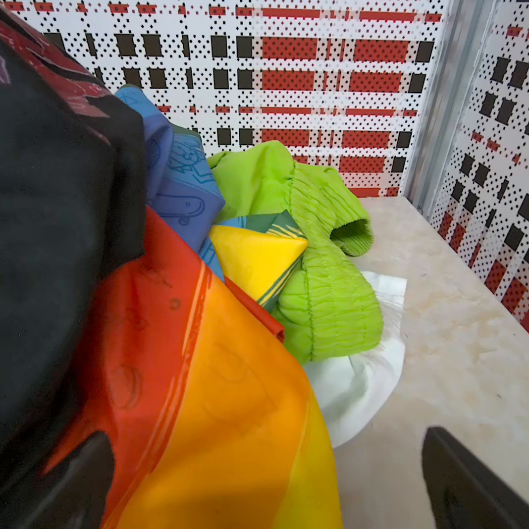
What's the fingertip-to-target distance if the target is the rainbow cloth near (228, 459)? No need to be exact. Reply in plain English.
Answer: Distance from the fingertips to the rainbow cloth near (228, 459): 38 mm.
In gripper-forward terms, how far away is the lime-green garment near (325, 291) from the tips? No need to be exact. Use a full sentence.
Answer: The along-axis distance from the fingertips to the lime-green garment near (325, 291) works out to 112 mm.
What's the horizontal offset of the lime-green garment near (325, 291) from the tool tip in this view? No need to be exact. Use a full sentence.
Answer: The lateral shift required before the jaws line up with the lime-green garment near (325, 291) is 36 mm to the right.
